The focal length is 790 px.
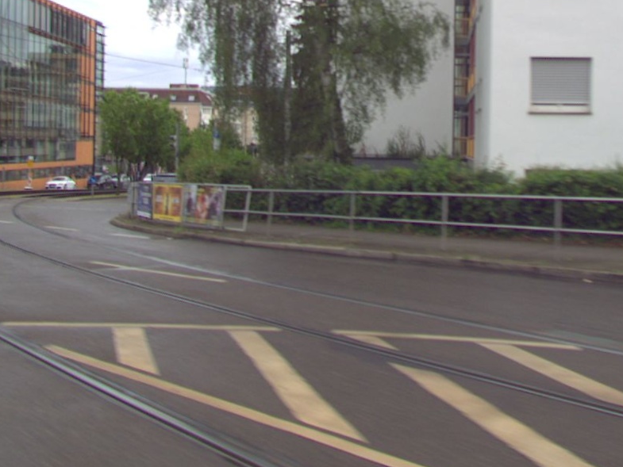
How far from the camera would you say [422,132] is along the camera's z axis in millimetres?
36884

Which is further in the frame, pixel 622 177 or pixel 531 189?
pixel 622 177

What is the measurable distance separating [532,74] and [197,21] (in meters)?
9.43

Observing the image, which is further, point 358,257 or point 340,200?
point 340,200

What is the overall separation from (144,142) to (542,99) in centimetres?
4010

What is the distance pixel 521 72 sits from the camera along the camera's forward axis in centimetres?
1696

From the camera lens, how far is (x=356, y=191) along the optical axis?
55.1ft

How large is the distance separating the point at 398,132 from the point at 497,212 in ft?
75.7

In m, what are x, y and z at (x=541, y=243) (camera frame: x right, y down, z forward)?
(3.73, 0.15, 12.70)

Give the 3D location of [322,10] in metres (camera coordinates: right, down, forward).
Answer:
(0.31, -5.77, 20.65)

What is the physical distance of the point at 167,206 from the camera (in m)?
19.4

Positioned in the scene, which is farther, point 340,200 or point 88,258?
point 340,200

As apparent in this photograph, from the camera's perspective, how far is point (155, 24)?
22006mm

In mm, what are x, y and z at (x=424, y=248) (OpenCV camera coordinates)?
(1783, 223, 12368)

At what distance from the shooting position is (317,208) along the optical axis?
14665 mm

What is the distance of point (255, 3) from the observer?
65.2 ft

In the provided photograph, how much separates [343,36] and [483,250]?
31.4 ft

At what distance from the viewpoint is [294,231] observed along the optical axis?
1548cm

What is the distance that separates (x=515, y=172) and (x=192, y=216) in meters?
7.37

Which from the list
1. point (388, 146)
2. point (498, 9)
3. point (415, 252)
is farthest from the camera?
point (388, 146)

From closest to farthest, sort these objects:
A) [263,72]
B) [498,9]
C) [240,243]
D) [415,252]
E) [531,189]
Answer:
[531,189] < [415,252] < [240,243] < [498,9] < [263,72]

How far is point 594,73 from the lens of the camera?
16.7 m

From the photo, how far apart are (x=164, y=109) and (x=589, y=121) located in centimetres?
3873
